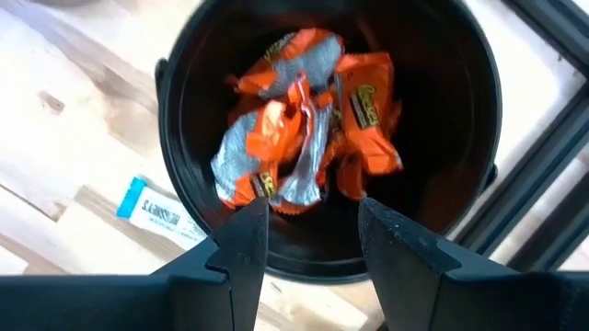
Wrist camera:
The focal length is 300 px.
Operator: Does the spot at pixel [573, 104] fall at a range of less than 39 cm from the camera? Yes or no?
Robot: yes
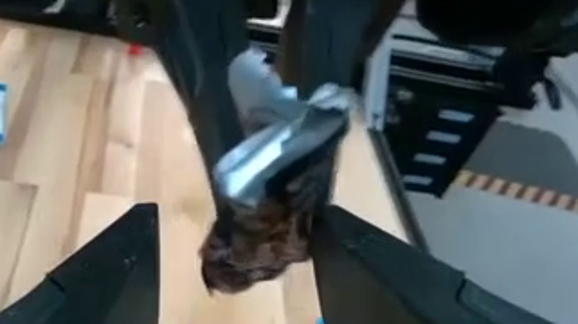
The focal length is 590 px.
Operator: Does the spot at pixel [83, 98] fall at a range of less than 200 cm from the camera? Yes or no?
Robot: yes
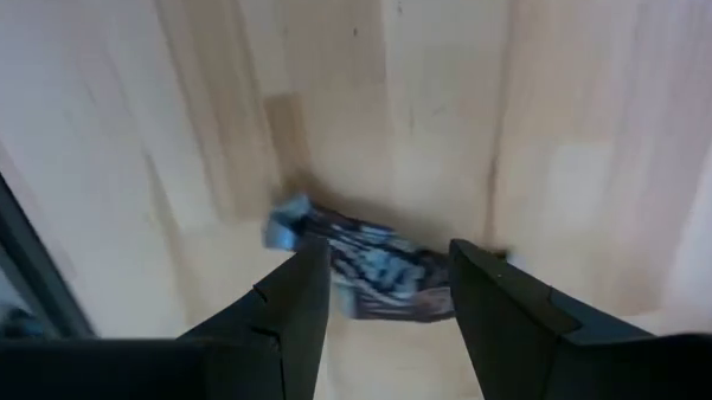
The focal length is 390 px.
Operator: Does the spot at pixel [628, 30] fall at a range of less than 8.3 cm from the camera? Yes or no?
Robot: no
